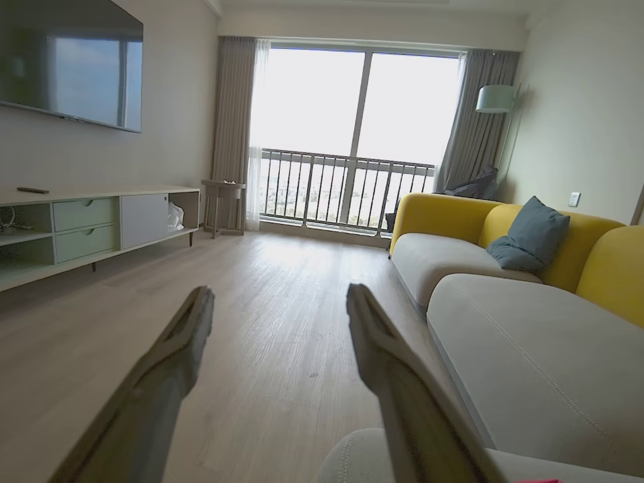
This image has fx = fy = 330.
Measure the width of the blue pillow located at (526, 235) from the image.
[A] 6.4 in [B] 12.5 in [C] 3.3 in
[B]
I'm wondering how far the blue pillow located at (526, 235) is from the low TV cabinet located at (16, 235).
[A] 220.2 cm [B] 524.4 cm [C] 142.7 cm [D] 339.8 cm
[A]
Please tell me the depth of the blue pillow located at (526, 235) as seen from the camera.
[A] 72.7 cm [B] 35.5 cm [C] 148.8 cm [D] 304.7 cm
[C]
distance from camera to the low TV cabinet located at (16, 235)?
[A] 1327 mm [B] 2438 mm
[A]
